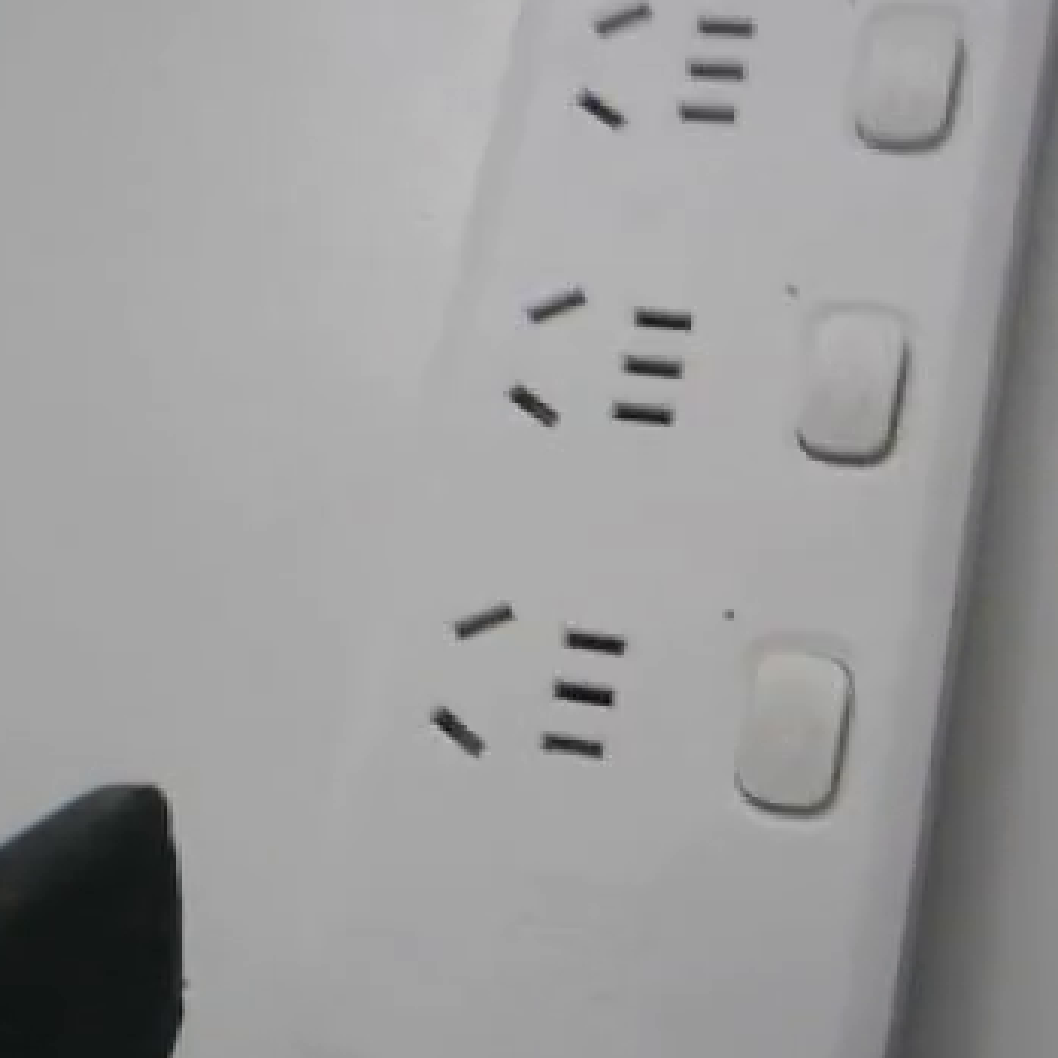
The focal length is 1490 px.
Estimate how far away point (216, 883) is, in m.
0.202
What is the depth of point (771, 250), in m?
0.185
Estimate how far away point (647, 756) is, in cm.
17.0
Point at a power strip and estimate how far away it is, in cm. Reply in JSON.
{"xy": [613, 907], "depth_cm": 16.5}
